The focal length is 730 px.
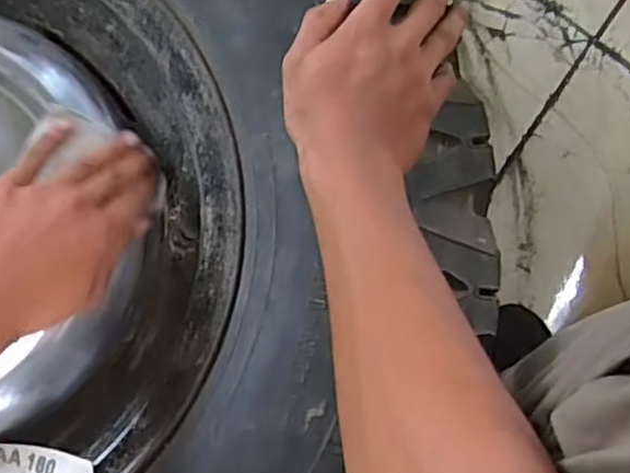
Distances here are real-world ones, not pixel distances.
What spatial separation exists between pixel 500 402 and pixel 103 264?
260 mm

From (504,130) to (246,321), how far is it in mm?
356

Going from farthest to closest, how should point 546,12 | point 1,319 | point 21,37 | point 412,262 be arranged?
point 546,12, point 21,37, point 1,319, point 412,262

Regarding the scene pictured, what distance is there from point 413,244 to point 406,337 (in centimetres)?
6.7

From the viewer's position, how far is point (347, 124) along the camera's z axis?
407 mm

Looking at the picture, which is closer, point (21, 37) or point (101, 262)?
point (101, 262)

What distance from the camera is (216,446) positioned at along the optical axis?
1.451ft

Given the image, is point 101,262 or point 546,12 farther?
point 546,12

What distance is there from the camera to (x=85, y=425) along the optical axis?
19.72 inches

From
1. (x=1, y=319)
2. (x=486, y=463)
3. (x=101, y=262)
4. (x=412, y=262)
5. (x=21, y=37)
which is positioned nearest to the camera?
(x=486, y=463)

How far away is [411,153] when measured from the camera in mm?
434

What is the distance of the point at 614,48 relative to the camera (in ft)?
2.315

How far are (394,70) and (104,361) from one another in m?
0.277

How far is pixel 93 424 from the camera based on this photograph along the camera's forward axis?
50.0 cm

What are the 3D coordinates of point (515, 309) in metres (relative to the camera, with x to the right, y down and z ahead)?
(0.182, 0.066, 0.667)

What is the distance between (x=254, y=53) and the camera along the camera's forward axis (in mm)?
464

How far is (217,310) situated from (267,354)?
0.158ft

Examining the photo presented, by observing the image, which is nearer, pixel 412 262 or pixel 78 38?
pixel 412 262

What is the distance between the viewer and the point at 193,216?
51.1 cm

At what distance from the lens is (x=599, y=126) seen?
69.5cm

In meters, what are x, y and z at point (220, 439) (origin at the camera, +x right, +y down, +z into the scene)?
(-0.057, 0.122, 0.443)

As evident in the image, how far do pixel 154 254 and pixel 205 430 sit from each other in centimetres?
13.4

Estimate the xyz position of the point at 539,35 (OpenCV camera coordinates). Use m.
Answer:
(0.218, -0.195, 0.698)
